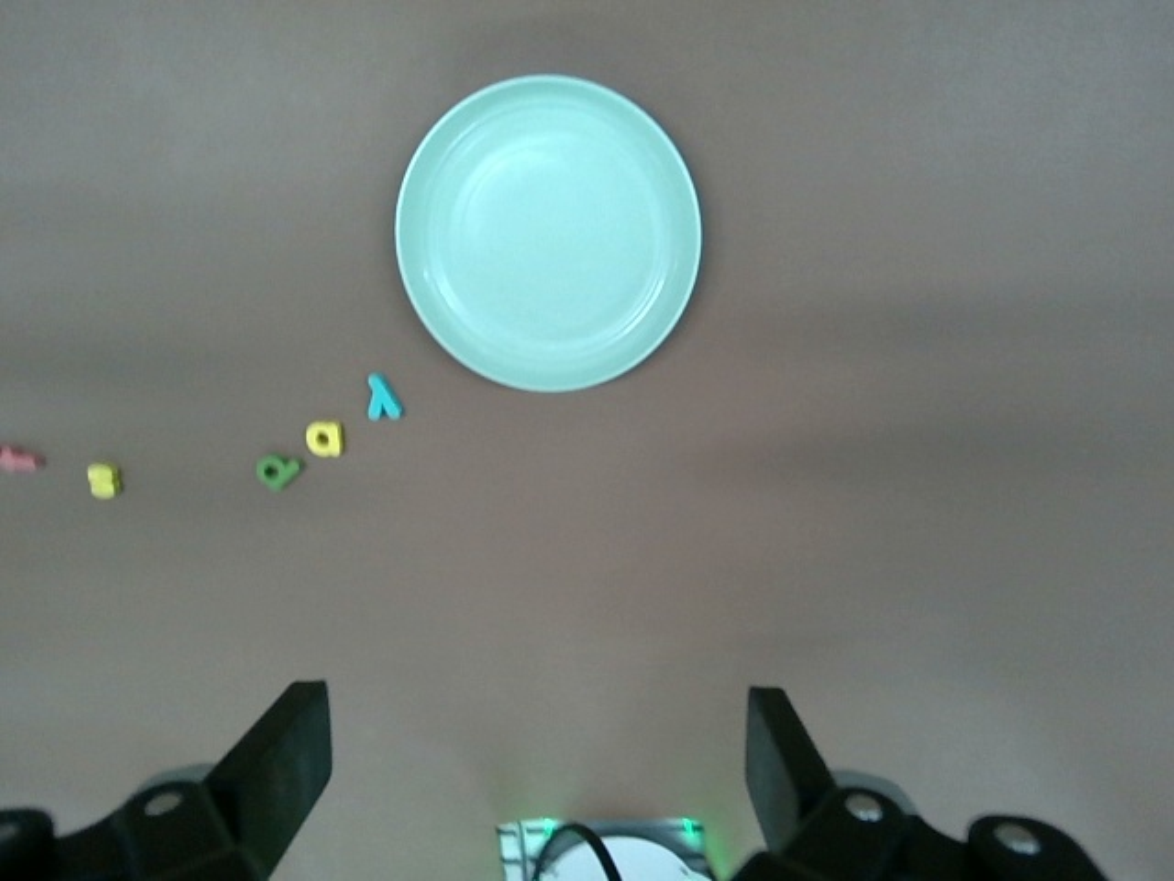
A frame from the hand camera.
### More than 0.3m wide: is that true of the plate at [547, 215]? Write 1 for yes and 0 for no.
0

